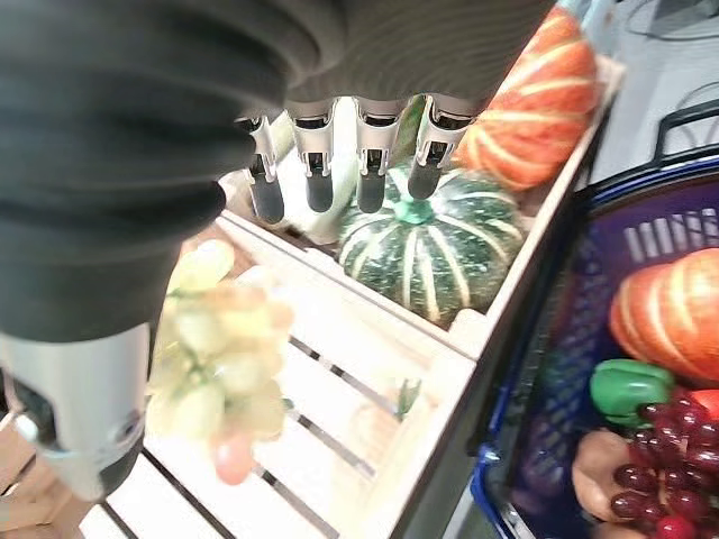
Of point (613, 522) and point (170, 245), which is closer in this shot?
point (170, 245)

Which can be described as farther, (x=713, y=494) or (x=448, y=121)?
(x=713, y=494)

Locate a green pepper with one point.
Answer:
(629, 390)

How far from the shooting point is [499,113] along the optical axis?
43.8 cm

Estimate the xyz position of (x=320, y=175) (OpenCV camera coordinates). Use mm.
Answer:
(-11, -51, 165)

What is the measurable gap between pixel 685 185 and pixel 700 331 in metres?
0.18

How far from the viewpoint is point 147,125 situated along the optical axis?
0.172ft

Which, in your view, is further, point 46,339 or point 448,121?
point 448,121

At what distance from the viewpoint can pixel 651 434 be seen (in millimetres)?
389

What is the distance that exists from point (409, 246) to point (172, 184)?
369mm

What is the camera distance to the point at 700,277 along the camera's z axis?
15.16 inches

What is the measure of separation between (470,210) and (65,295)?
16.18 inches

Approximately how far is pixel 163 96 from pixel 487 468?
422 mm

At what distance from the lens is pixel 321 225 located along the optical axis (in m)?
0.48

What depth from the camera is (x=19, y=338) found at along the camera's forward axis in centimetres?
6.2

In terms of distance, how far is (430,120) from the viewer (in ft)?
0.43

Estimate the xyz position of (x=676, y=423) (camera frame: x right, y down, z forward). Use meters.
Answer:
(0.351, 0.147, 0.376)

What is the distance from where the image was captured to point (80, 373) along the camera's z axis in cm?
6.8
